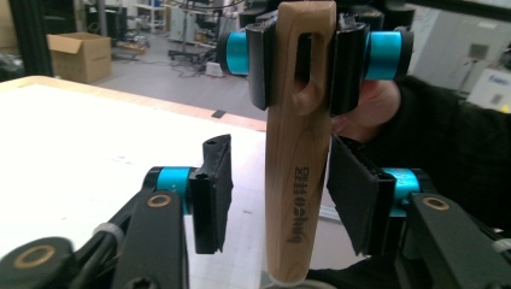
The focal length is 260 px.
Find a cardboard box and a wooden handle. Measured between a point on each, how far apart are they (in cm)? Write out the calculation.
Cardboard box: pixel (80, 49), depth ≈ 215.2 cm
Wooden handle: pixel (299, 117), depth ≈ 8.6 cm
Gap in the image plane ≈ 166.3 cm
Depth gap = 215.2 - 8.6 = 206.6 cm
Total distance = √(gap in the image plane² + depth gap²) = √(166.3² + 206.6²) = 265.2 cm
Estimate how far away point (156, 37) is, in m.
4.208
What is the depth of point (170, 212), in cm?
6.4
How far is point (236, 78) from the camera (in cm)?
329.4
